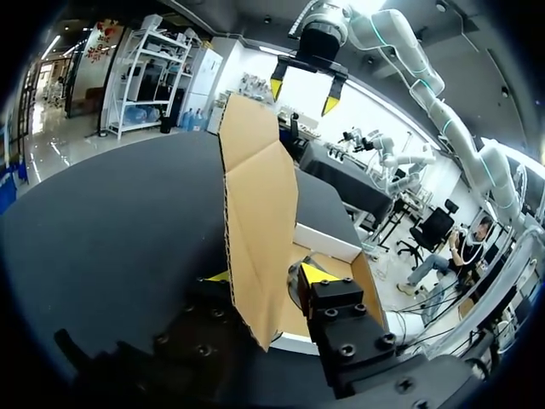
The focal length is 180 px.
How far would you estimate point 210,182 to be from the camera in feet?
1.239

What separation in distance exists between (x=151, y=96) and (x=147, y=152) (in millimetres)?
3028

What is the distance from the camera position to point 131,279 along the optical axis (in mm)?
135

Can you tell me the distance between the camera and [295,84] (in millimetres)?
4103

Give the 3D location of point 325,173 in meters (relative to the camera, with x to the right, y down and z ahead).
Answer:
(0.362, -0.188, 1.220)

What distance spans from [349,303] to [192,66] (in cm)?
439.8

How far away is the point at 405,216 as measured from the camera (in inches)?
188.75

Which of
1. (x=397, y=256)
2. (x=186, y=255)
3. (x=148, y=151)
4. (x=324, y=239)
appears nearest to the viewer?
(x=186, y=255)

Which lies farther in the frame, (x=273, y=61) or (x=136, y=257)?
(x=273, y=61)

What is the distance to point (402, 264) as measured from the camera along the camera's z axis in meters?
2.006

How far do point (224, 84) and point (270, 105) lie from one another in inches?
54.85

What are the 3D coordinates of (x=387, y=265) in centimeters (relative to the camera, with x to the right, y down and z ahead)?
(142.5, 82.5, 184.2)

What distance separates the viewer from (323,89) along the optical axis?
4055 millimetres

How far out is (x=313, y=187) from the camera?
62.1 centimetres

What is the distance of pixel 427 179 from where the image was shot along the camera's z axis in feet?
14.708

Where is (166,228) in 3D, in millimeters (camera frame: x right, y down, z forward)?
(-153, 41, 220)

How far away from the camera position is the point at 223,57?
3.412m

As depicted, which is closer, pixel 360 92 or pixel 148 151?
pixel 148 151

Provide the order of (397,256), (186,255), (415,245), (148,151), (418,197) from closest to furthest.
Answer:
1. (186,255)
2. (148,151)
3. (397,256)
4. (415,245)
5. (418,197)

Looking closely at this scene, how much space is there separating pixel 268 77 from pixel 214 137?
4586mm

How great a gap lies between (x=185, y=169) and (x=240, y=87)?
503.7 centimetres

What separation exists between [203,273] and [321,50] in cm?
38.8

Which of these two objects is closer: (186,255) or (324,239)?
(186,255)
